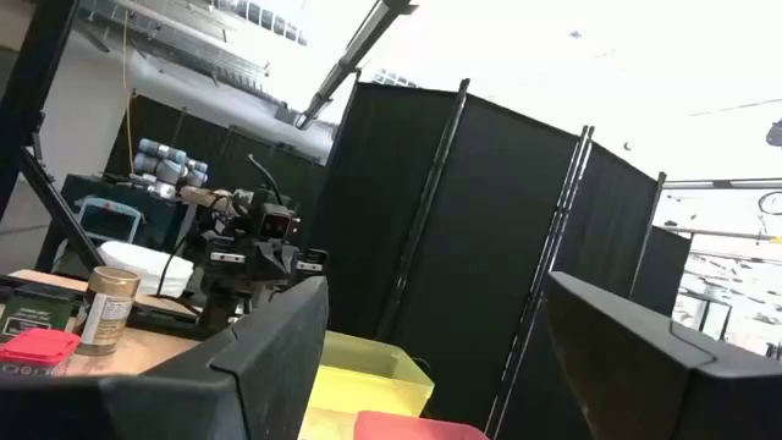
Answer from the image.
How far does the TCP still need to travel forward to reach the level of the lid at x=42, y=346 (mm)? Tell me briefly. Around 212 mm to go.
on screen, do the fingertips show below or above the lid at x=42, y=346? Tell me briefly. In the photo, the fingertips are above the lid at x=42, y=346.
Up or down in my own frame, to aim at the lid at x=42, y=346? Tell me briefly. I'd say down.
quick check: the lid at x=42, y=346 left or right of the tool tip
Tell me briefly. left
